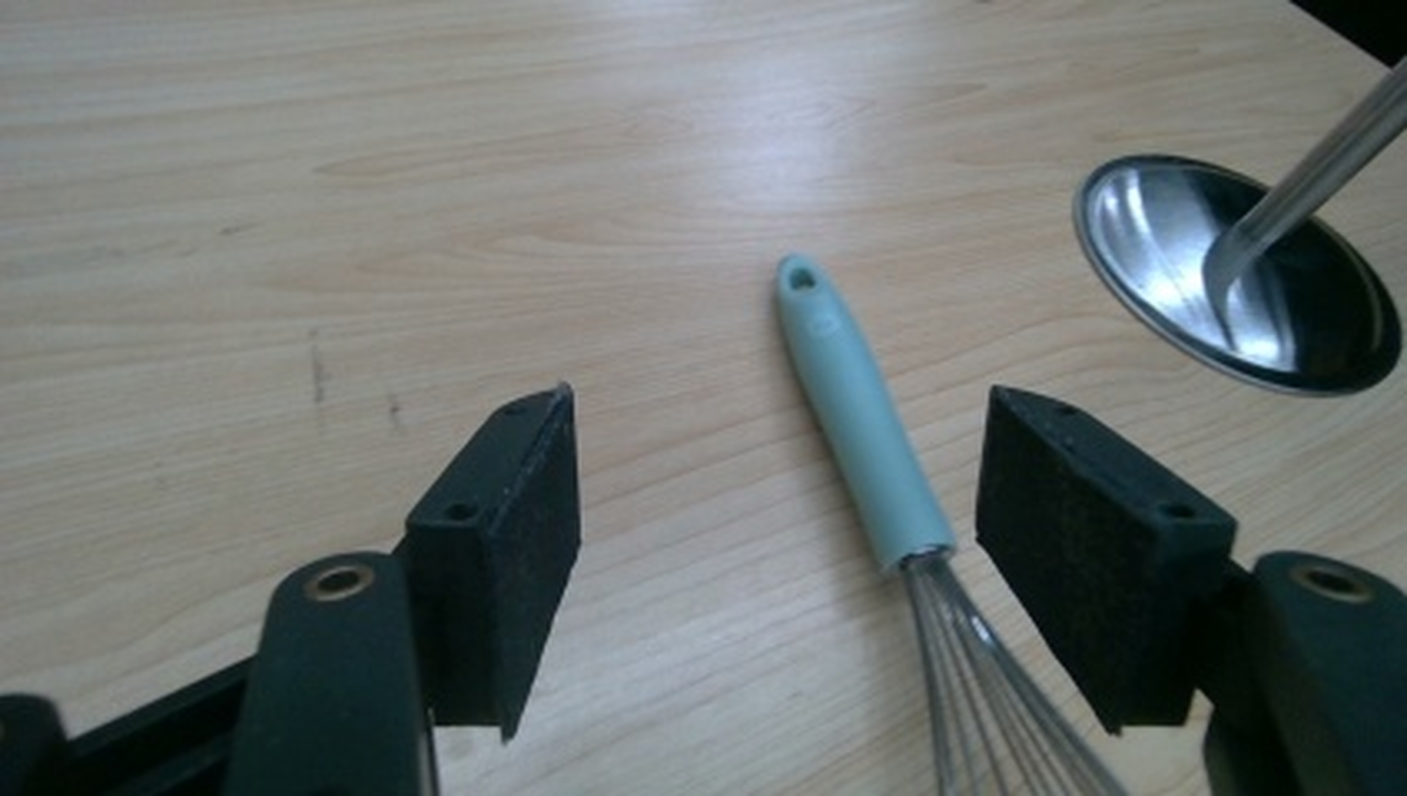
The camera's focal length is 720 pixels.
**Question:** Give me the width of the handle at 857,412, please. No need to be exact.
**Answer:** Roughly 2cm.

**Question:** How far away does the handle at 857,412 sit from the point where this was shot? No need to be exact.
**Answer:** Roughly 22cm.

